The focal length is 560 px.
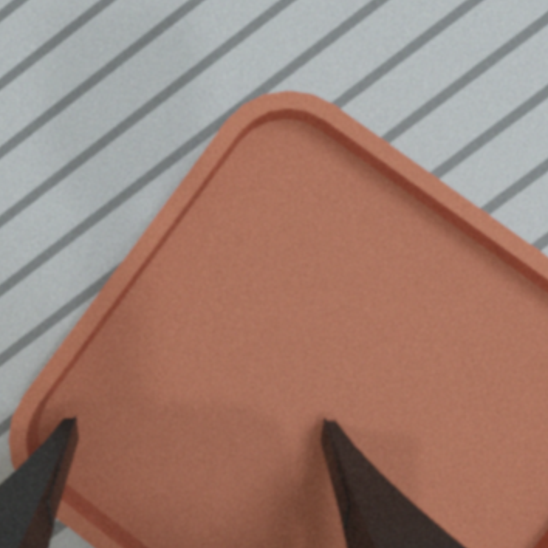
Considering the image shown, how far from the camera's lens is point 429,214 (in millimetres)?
160

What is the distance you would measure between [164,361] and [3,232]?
6.1 cm

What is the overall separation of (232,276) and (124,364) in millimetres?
40

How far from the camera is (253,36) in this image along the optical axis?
0.532 ft

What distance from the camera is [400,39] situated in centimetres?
16.4

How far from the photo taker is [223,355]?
6.11 inches

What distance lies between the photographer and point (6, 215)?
156mm

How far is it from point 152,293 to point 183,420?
0.121ft

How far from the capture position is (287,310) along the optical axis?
0.514 feet

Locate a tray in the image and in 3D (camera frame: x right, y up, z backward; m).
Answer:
(355, 336), at (0.022, -0.018, -0.157)

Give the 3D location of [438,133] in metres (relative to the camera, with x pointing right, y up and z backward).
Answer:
(0.046, 0.039, -0.164)

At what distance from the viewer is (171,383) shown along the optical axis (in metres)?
0.15

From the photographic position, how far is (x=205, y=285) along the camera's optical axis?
0.16m

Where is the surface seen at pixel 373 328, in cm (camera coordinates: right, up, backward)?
(2.7, -1.5, -15.8)
